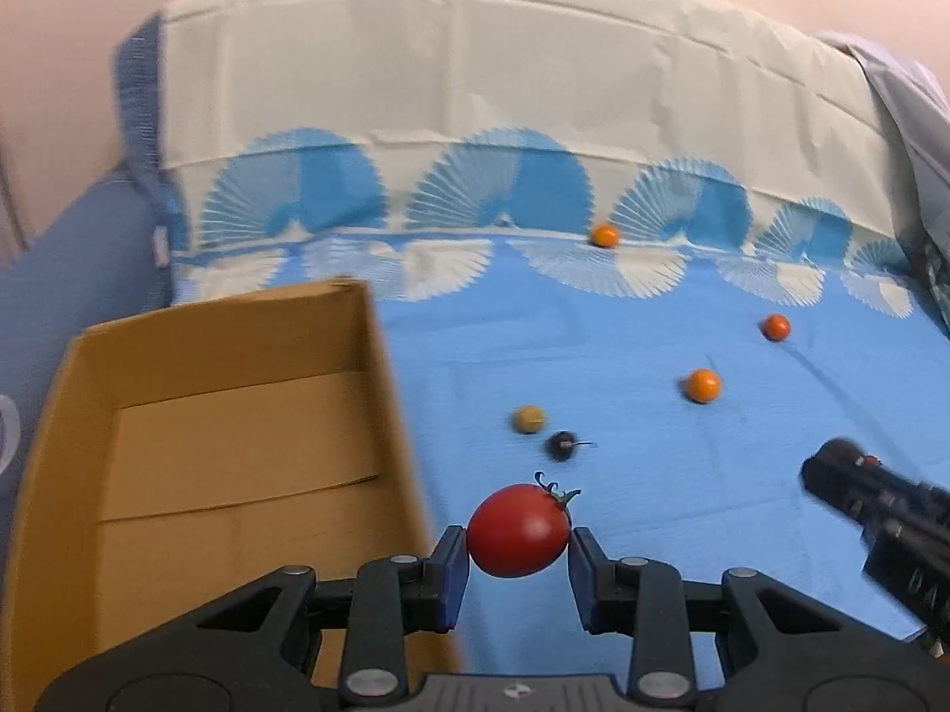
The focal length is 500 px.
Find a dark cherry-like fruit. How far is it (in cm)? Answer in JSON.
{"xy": [561, 445], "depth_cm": 43.8}
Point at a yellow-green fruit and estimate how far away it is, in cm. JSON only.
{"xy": [529, 418], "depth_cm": 45.0}
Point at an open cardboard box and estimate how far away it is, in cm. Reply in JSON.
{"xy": [200, 454], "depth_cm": 36.0}
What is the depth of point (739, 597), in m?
0.09
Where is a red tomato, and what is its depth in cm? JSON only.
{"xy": [519, 530], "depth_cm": 14.0}
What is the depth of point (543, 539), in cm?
14.1
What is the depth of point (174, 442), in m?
0.36
